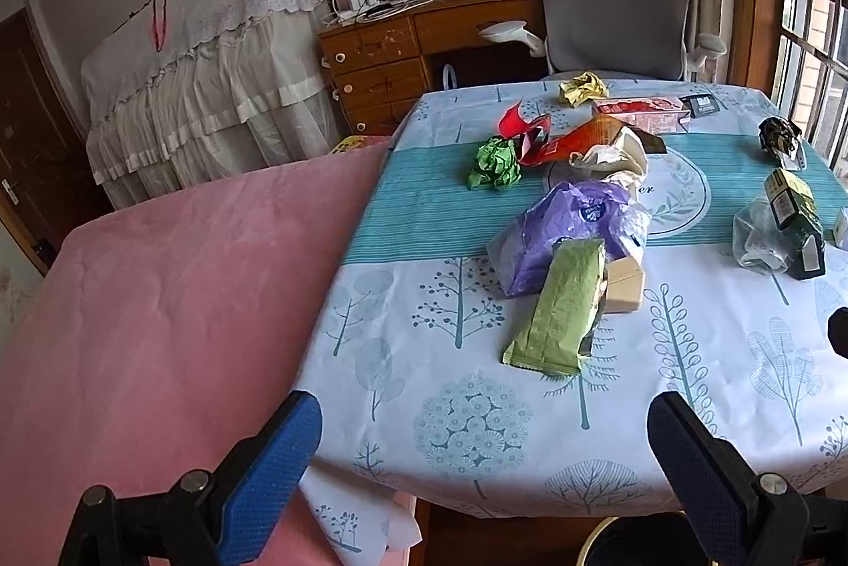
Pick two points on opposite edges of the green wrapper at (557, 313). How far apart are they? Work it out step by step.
Physical span: about 11.8 cm
Edges: (538, 371), (584, 239)
Span in pixels = sqrt((584 - 538)^2 + (371 - 239)^2) = 140 px
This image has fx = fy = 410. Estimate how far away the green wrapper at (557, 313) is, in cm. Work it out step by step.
Depth = focal length * physical span / span in pixels = 410 * 11.8 / 140 = 34.6 cm
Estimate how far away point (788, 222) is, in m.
0.30
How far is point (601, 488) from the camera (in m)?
0.27
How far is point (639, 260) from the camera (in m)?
0.37
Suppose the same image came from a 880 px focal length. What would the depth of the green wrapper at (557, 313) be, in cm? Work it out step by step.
Depth = focal length * physical span / span in pixels = 880 * 11.8 / 140 = 74.2 cm
